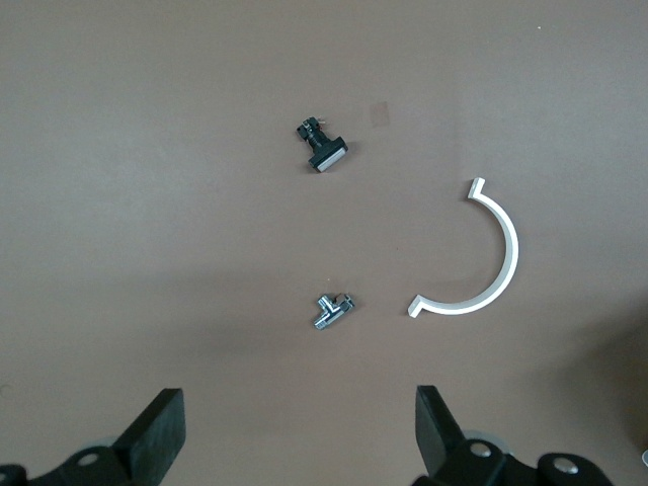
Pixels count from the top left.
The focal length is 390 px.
Ranking the point at <582, 49> and the point at <21, 304> by depth, the farther comes out as the point at <21, 304>.
Looking through the camera, the small fitting at <331, 311> is about fifty-one centimetres away.
The small fitting at <331, 311> and the point at <582, 49> sit about forty-four centimetres from each other.
